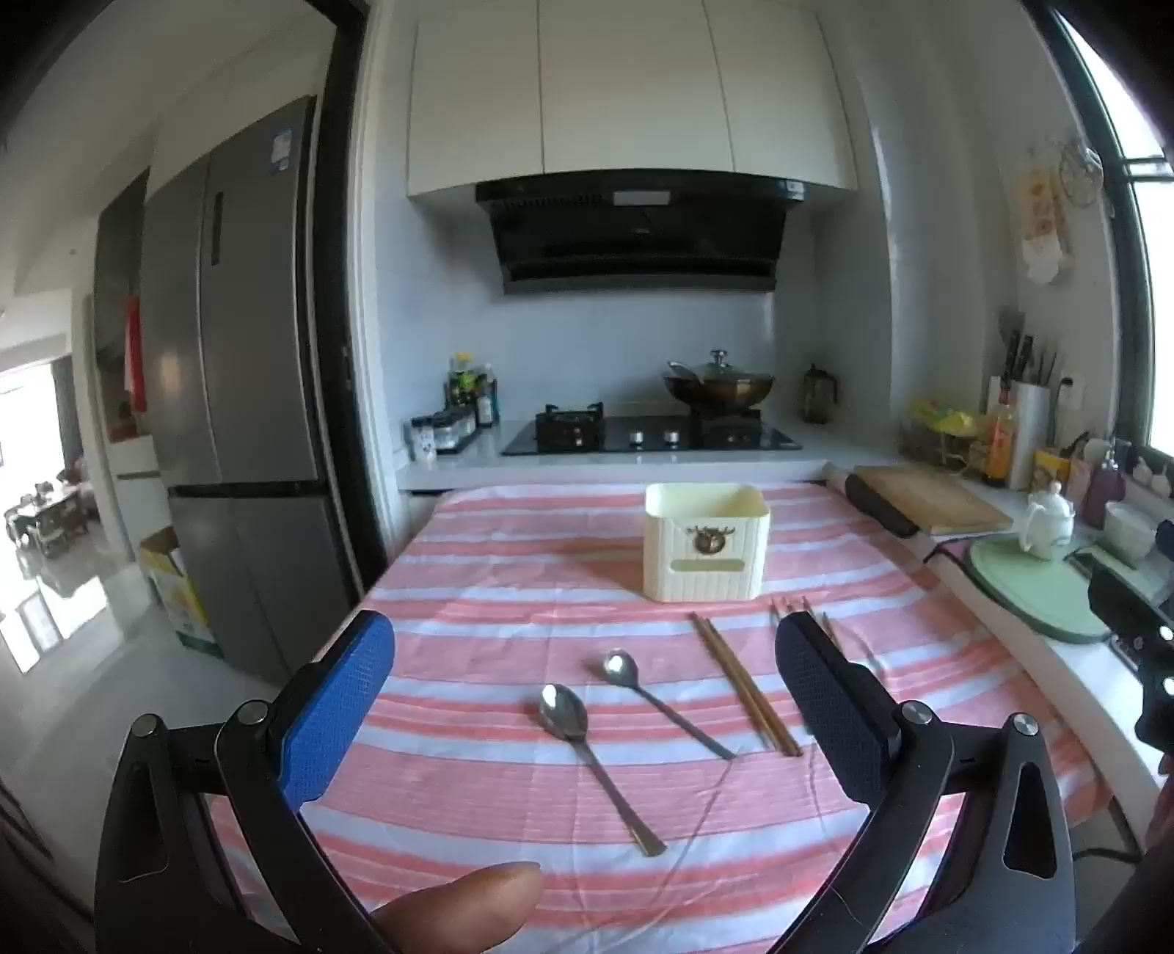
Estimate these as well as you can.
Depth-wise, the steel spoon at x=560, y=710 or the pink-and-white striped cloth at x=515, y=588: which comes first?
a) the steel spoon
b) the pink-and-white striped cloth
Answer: a
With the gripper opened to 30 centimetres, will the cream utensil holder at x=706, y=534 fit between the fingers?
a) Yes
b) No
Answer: a
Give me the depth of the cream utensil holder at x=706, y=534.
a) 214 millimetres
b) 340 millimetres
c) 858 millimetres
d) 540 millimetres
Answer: d
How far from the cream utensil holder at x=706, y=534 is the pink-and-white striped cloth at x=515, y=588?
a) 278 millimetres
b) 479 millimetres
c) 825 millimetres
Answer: a
